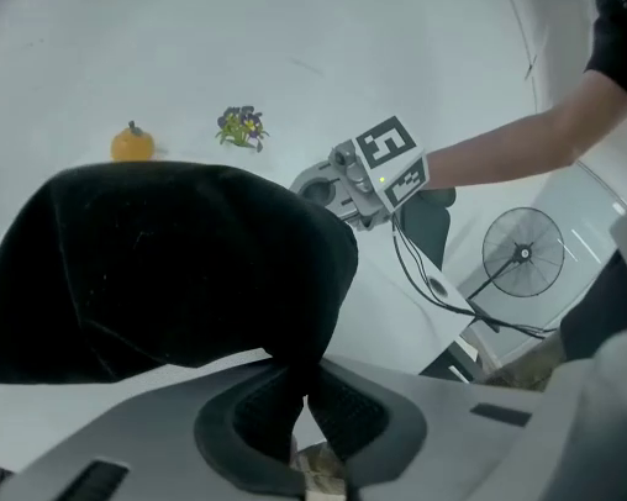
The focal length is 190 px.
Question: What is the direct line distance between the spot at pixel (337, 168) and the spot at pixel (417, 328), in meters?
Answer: approximately 0.286m

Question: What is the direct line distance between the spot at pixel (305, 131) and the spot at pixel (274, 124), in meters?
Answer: approximately 0.097m

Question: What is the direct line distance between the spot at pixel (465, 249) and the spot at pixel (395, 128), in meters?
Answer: approximately 2.402m

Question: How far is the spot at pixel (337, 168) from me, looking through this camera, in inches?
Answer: approximately 9.1in

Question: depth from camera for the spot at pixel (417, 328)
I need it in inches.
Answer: approximately 11.1in

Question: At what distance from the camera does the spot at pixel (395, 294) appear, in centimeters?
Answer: approximately 32.8cm

